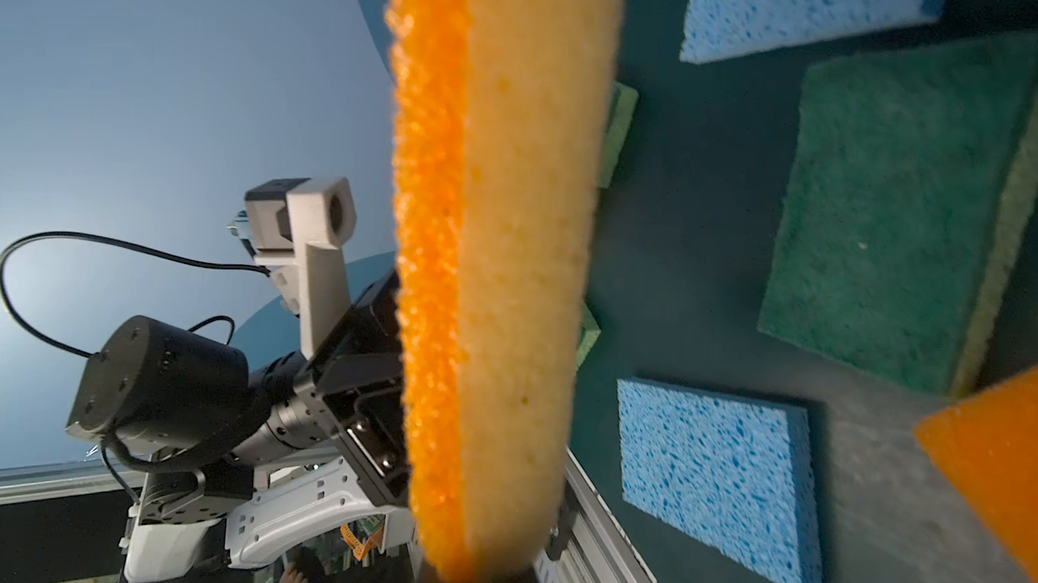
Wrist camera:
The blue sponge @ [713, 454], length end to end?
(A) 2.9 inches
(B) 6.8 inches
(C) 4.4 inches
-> C
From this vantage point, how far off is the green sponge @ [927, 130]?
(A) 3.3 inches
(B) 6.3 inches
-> B
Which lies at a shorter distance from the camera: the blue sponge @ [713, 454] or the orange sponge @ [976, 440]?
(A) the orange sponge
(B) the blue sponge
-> A
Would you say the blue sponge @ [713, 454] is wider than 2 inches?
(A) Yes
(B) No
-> A
